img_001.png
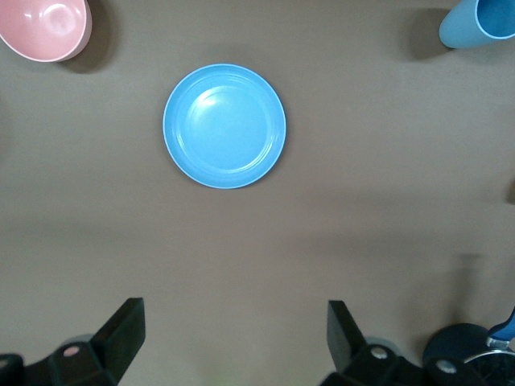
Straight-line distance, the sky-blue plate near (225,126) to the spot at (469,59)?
Somewhere around 16.4 inches.

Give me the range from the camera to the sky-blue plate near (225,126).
It's 20.5 inches away.

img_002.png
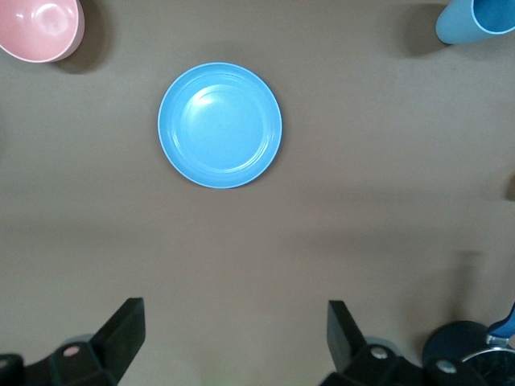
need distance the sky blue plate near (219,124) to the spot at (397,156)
roughly 12.3 inches

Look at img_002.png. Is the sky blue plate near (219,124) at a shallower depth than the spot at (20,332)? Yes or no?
yes

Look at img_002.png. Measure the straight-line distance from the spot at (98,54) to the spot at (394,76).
It comes to 18.9 inches.

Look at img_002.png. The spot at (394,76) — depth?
It's 20.0 inches away.

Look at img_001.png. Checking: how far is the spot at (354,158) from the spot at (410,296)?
That's roughly 11.7 inches.

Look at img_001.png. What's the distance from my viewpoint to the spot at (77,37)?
19.1 inches, roughly.

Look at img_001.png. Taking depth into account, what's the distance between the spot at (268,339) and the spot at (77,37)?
I get 24.9 inches.

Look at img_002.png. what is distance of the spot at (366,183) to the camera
About 21.5 inches from the camera.

